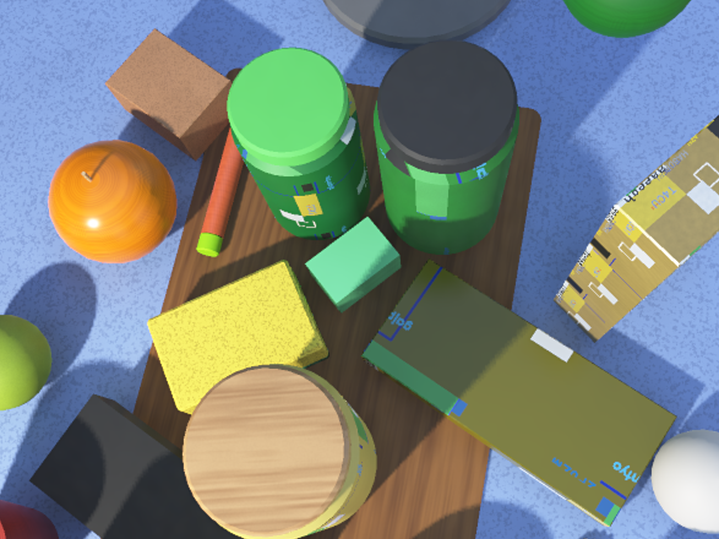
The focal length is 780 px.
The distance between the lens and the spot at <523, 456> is 45.8 centimetres.
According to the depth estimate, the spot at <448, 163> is 38.0 centimetres from the camera.
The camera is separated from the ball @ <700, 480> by 41.7 centimetres.
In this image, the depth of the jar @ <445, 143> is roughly 38.2 centimetres.
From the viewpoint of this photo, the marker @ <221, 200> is 52.6 centimetres away.
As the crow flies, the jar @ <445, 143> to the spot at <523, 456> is 19.5 centimetres.
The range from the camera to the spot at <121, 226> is 47.8 centimetres.
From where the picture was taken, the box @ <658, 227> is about 33.5 centimetres away.
